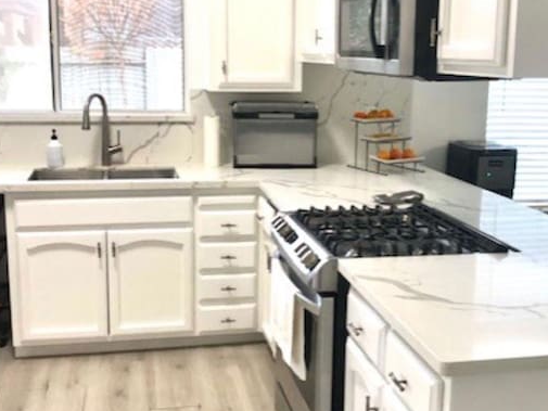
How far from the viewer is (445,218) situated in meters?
2.89

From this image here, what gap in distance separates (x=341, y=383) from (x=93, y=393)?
147cm

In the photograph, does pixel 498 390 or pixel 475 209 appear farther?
pixel 475 209

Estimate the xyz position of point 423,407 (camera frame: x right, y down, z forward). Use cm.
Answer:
(33, 45, 171)

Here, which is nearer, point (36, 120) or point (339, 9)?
point (339, 9)

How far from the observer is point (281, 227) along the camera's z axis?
2.89m

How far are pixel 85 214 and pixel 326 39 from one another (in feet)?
4.58

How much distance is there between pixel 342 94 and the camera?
4361 mm

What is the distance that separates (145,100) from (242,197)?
3.04ft

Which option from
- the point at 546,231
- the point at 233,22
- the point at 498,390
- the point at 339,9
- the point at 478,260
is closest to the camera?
the point at 498,390

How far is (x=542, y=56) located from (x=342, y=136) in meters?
2.35

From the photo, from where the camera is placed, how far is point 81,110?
4.20m

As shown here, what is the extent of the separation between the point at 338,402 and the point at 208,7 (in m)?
2.29

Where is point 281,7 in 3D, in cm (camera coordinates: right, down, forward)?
(4, -100, 393)

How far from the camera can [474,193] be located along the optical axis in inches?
138

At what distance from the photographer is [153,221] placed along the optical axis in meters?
3.71

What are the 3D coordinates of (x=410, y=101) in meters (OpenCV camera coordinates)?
(0.78, -0.60, 4.44)

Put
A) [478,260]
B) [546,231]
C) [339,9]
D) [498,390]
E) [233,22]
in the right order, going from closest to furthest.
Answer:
[498,390], [478,260], [546,231], [339,9], [233,22]

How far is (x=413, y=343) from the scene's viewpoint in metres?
1.72

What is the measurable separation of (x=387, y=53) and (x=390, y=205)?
685 millimetres

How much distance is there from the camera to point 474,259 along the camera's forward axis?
7.66 feet

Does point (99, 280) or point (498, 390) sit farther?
point (99, 280)

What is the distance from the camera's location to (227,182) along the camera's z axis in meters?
3.73
